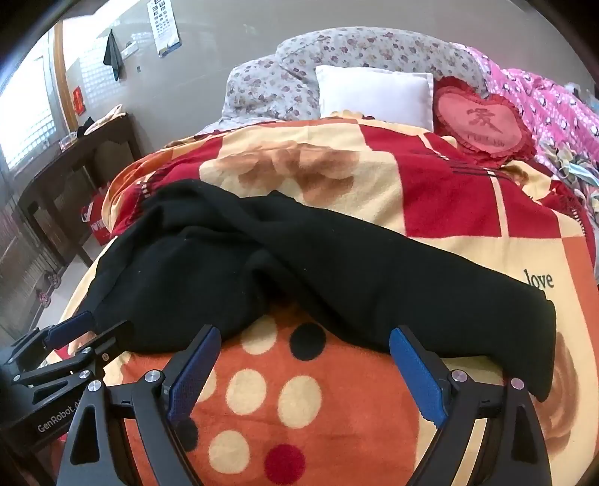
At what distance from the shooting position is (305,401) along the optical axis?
14.3 centimetres

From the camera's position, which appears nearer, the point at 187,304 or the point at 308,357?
the point at 308,357

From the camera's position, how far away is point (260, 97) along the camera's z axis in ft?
2.317

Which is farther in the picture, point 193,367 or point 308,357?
point 308,357

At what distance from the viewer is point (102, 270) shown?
222mm

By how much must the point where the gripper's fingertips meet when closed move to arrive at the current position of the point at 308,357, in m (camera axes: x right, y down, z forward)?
(0.005, 0.033, 0.036)

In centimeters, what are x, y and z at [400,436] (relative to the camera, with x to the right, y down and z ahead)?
(6.8, 11.7, 11.5)

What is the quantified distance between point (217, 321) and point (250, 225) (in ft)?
0.274

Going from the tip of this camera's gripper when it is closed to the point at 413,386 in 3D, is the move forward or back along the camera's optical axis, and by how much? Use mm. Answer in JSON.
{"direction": "back", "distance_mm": 48}

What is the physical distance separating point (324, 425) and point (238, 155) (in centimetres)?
31.5

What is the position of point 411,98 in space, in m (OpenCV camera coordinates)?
(0.350, -0.531, 0.527)

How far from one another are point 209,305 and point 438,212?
9.91 inches

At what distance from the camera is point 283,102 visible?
27.38 inches

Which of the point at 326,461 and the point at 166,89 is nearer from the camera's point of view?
the point at 326,461

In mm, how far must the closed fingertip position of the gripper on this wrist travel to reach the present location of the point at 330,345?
53

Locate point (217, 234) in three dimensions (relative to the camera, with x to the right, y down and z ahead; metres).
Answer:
(-0.091, -0.033, 0.240)

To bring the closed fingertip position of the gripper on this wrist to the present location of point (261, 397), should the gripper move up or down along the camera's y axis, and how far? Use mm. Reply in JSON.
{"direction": "down", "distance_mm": 60}

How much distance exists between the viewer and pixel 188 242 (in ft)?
0.785

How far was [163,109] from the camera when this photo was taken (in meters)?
1.030

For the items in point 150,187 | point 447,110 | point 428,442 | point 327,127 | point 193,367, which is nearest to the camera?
point 193,367

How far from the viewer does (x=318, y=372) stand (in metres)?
0.157

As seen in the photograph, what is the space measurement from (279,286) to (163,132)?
1.640 m

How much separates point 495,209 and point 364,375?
9.46 inches

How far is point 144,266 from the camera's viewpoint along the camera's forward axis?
0.237m

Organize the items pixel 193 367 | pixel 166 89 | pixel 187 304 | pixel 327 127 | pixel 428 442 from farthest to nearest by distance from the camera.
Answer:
pixel 166 89
pixel 327 127
pixel 187 304
pixel 428 442
pixel 193 367

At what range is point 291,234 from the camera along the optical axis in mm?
169

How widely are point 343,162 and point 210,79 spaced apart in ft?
4.011
